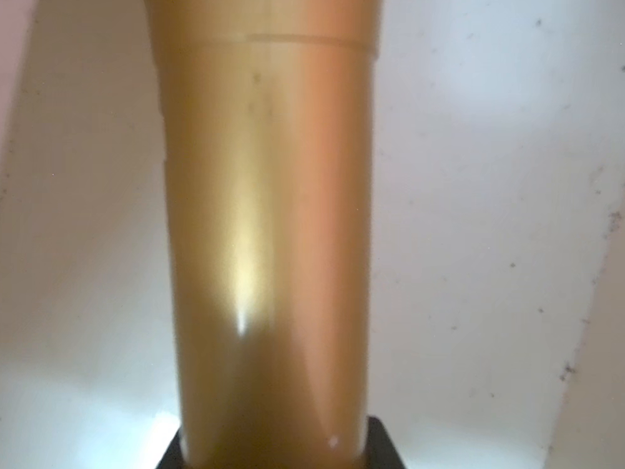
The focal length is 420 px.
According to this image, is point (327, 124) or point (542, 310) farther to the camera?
point (542, 310)

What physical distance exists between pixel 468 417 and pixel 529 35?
0.09 metres

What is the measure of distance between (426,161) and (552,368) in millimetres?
62

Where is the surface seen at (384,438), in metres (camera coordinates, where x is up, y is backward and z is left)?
(-0.031, -0.073, -0.012)

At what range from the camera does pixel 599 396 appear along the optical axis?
0.11 m

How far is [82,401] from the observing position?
0.12 m

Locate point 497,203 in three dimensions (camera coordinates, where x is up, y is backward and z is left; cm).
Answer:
(0.8, -11.3, -4.7)

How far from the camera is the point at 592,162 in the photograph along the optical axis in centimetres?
11.3

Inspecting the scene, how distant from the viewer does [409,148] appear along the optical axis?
111 mm

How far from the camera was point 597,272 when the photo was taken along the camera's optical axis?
0.12 metres

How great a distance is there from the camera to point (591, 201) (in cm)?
11.4

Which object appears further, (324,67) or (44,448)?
(44,448)

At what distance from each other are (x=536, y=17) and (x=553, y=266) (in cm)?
5.9

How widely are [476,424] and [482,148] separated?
6.9cm

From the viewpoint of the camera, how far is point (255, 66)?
5.1 centimetres

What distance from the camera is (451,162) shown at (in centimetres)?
11.2

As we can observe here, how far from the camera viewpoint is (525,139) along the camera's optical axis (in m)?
0.11

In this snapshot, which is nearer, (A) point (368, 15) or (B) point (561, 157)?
(A) point (368, 15)

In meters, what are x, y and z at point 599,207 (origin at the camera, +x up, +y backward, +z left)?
(0.007, -0.115, -0.073)

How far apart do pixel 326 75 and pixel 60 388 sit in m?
0.11
